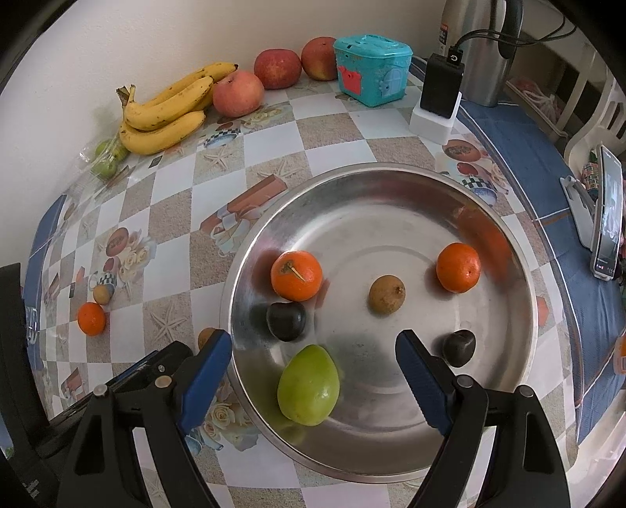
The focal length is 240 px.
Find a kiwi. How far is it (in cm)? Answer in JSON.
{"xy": [387, 292], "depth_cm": 15.2}
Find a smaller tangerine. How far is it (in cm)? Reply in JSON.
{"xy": [296, 277], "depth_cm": 15.7}
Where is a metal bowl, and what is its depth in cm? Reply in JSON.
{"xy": [370, 221], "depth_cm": 19.3}
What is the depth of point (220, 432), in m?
0.15
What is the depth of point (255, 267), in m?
0.17
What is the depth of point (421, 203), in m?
0.18
